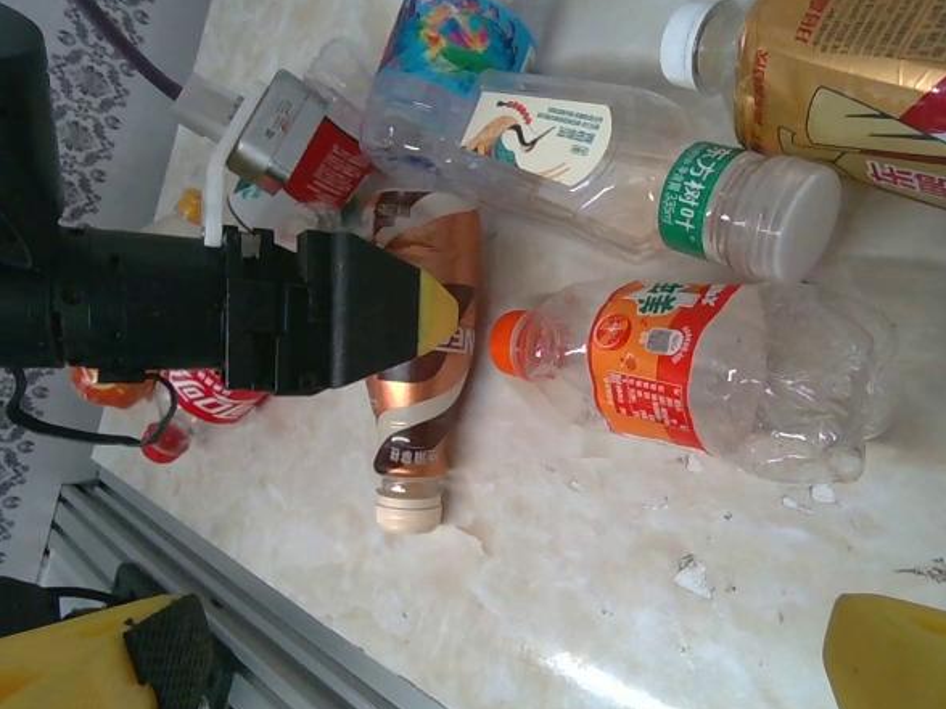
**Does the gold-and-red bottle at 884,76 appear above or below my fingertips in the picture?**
Above

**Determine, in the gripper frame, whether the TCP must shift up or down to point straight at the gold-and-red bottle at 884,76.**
Up

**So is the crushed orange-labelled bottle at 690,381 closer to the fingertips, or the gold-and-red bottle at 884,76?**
The crushed orange-labelled bottle

